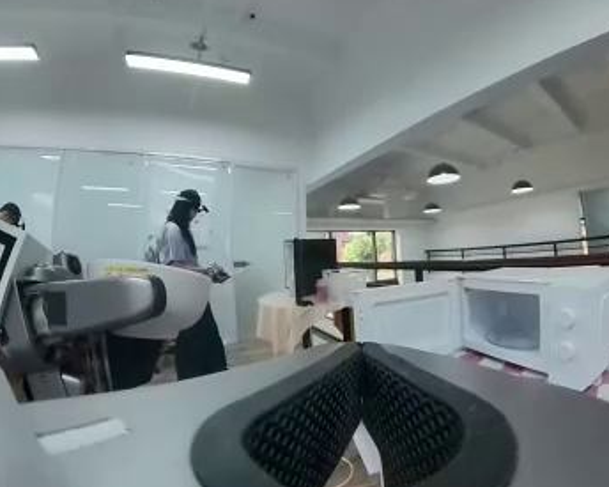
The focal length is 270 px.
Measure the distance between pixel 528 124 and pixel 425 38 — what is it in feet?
15.159

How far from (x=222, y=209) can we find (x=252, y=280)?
104.0cm

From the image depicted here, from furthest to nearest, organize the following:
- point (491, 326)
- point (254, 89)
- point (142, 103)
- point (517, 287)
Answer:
point (254, 89), point (142, 103), point (491, 326), point (517, 287)

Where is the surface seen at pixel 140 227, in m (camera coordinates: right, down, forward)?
(-2.099, -0.157, 3.304)

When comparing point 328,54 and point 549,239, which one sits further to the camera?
point 549,239

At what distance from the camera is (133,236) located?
326.8 cm

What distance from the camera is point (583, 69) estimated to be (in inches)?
87.29

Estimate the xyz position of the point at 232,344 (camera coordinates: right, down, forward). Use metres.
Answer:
(-0.962, 1.328, 3.544)

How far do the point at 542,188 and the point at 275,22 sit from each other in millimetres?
6538

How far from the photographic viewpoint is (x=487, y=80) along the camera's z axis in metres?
1.317

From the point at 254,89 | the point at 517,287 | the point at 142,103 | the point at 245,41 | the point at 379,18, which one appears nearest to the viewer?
the point at 517,287

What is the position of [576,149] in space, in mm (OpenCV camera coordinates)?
(5921, -1935, 3772)

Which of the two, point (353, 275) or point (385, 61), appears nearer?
point (353, 275)

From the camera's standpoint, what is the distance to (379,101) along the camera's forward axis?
2.415 m

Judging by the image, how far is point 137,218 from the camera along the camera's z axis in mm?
3292

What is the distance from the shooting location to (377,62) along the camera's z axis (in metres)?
2.392

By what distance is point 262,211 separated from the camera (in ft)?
12.699

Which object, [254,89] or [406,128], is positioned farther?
[254,89]

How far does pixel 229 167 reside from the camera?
12.171ft

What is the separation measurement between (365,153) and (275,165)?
1.623m

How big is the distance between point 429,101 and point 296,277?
1747mm

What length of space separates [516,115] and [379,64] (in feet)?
12.811

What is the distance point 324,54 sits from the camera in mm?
2993
